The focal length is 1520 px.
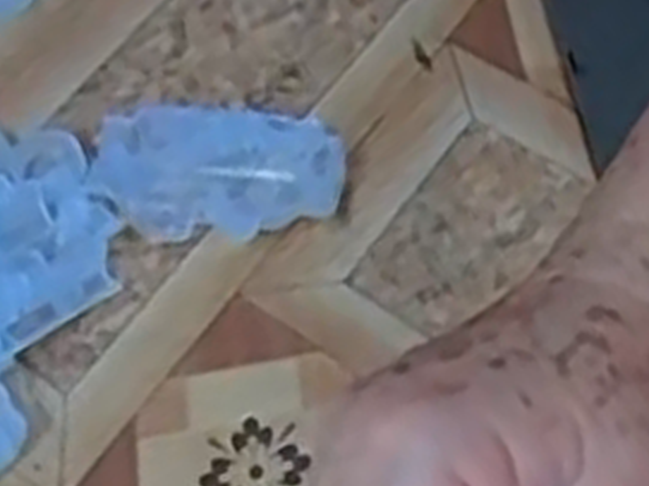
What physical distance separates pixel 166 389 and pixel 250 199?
61mm

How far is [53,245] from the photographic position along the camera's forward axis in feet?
1.399

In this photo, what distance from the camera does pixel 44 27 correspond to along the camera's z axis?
0.489 metres

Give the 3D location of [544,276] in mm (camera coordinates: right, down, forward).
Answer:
(50, 8, 341)

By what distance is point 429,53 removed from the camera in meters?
0.452

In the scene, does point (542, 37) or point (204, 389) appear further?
point (542, 37)

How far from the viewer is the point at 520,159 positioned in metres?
0.425

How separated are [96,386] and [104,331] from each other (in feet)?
0.060

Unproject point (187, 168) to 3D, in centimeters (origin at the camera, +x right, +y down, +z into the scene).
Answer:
(-3.8, -2.1, 43.8)

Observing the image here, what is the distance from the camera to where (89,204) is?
1.413ft

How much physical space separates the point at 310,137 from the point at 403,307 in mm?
59

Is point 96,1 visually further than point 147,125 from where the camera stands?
Yes

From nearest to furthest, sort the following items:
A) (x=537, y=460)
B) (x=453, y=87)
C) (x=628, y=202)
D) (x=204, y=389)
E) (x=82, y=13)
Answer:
(x=537, y=460)
(x=628, y=202)
(x=204, y=389)
(x=453, y=87)
(x=82, y=13)

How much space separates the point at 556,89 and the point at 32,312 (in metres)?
0.158

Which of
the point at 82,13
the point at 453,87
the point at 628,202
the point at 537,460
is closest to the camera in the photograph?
the point at 537,460

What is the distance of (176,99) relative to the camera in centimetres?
45.6

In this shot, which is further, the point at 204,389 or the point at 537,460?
the point at 204,389

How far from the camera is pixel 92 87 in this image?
46.9 centimetres

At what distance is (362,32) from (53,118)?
9.5 cm

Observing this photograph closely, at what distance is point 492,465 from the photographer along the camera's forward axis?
300 millimetres

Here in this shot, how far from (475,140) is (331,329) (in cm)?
7.2

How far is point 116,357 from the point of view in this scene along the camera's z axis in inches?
16.17

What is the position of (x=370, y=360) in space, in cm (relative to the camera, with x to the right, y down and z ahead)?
(1.2, 3.1, 39.7)
